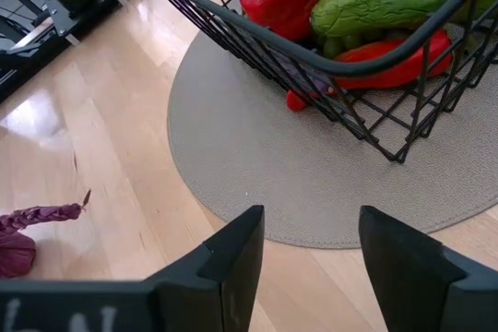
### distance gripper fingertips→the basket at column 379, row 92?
16.5 centimeters

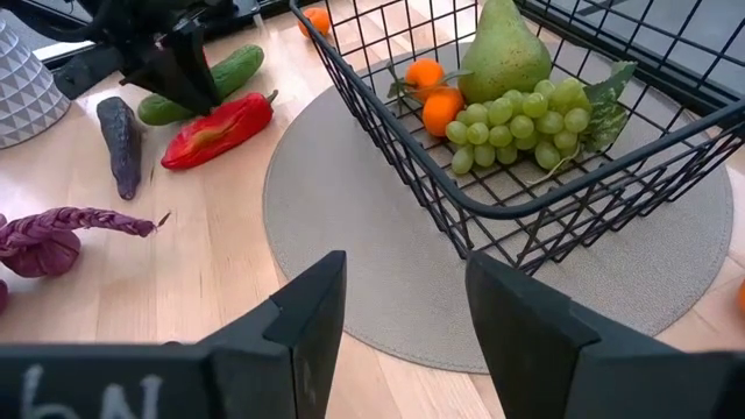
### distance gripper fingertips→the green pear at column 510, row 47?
23.8 centimeters

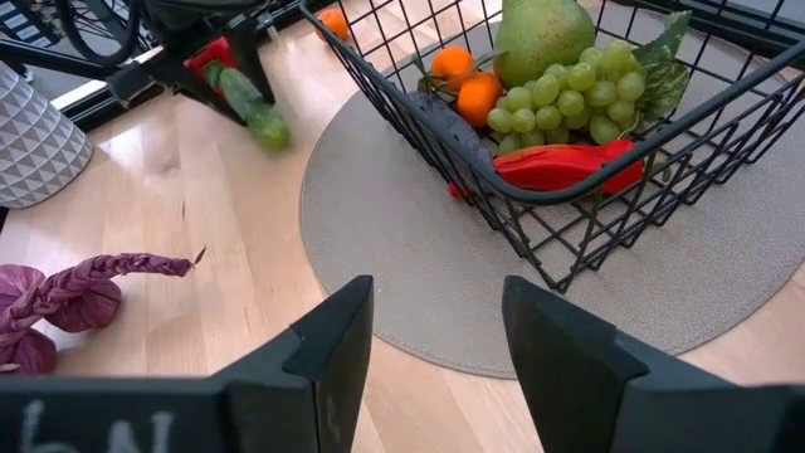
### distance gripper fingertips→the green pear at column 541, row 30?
26.8 centimeters

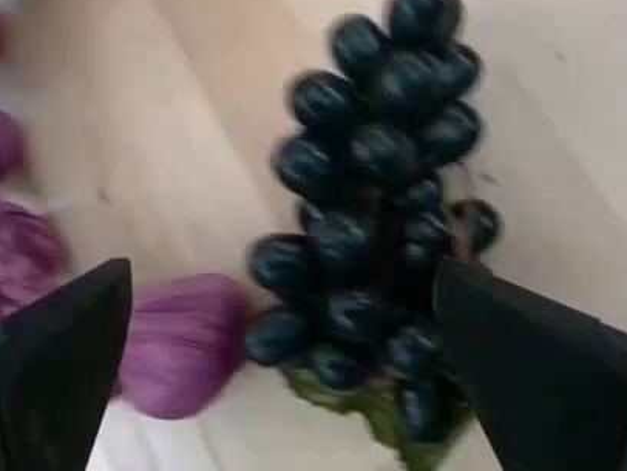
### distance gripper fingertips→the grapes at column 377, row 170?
3.3 centimeters

